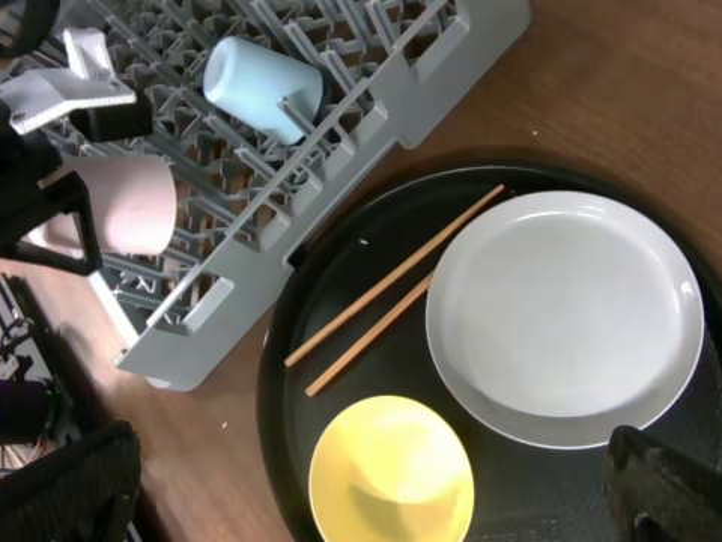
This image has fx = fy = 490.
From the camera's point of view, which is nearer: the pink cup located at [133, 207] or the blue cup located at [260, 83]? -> The pink cup
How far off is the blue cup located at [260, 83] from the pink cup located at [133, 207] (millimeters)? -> 158 millimeters
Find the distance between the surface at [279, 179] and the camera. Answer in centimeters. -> 37.4 centimeters
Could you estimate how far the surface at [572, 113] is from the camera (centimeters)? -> 40.5 centimeters
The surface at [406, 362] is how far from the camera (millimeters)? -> 401 millimeters
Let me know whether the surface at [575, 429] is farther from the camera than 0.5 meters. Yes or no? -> No
